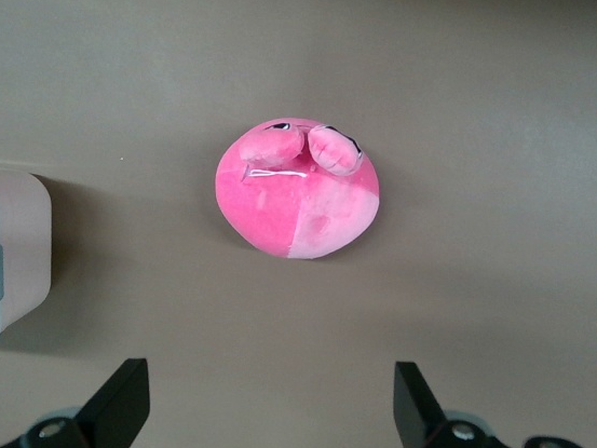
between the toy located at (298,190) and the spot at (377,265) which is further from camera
The spot at (377,265).
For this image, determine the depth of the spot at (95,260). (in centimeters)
58.3 centimeters.
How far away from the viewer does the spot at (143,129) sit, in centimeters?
54.9 centimeters.
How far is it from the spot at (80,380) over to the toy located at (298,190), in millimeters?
460 millimeters.
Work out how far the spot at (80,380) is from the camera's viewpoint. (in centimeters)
61.5 centimeters.
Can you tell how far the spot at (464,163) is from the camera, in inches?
21.0 inches.
